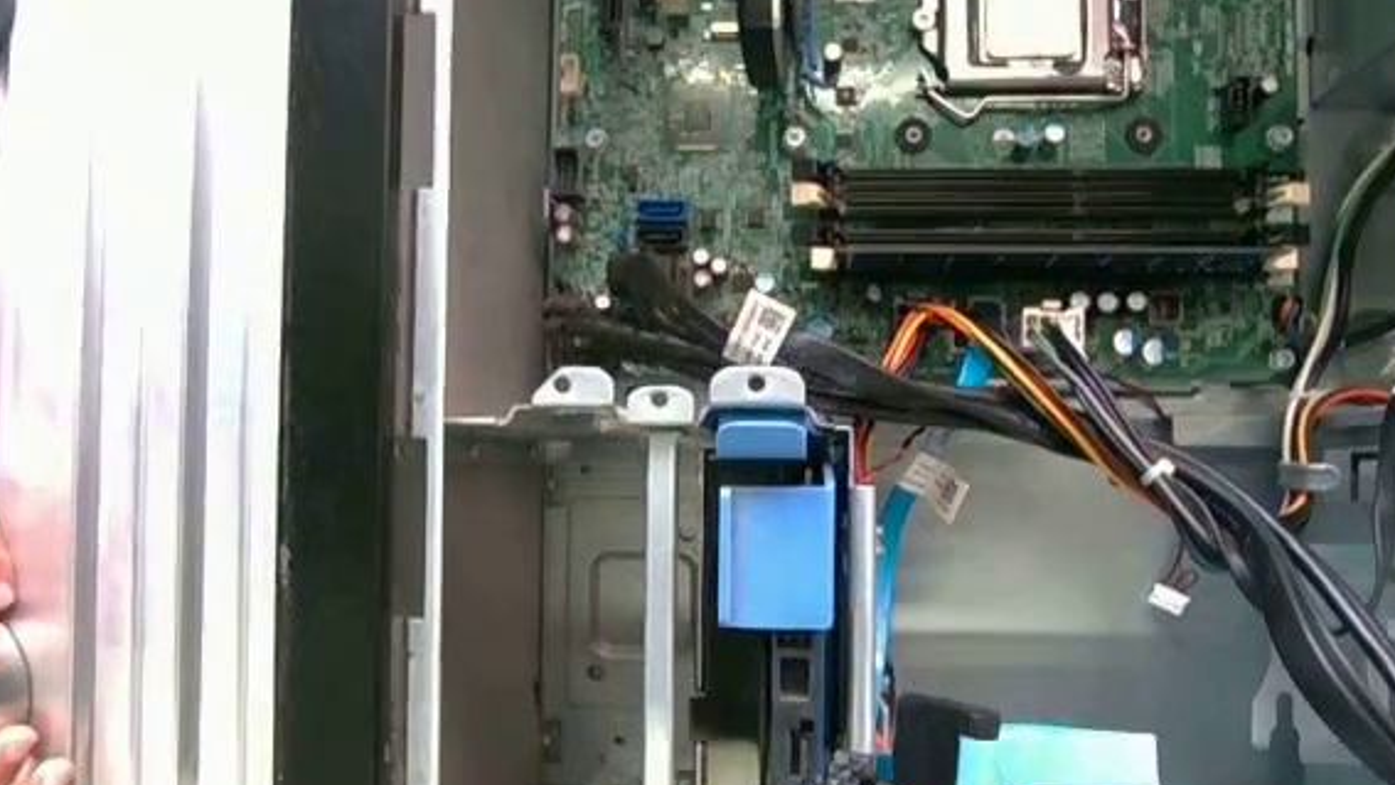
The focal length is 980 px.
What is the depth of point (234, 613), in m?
0.346
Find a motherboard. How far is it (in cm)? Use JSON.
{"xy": [874, 75], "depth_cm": 32.0}
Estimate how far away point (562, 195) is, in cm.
31.3
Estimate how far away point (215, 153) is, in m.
0.350
